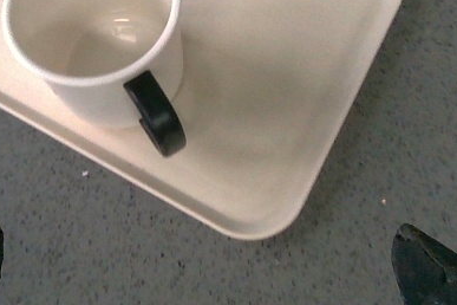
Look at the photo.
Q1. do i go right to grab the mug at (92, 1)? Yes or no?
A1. no

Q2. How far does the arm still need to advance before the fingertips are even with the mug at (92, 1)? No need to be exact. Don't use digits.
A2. twenty-three centimetres

